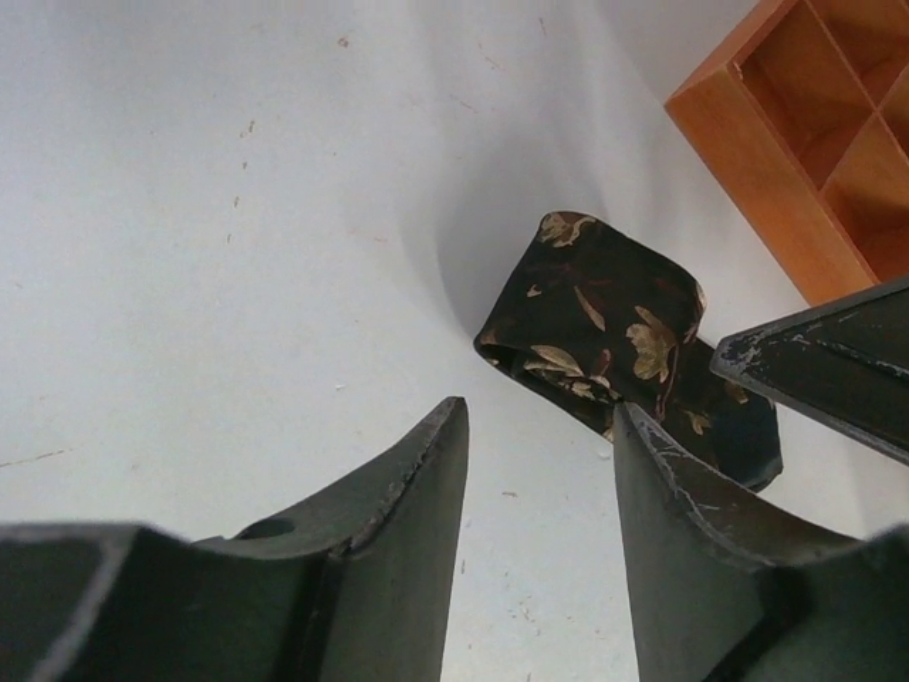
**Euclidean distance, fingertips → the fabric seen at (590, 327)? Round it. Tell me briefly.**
9 cm away.

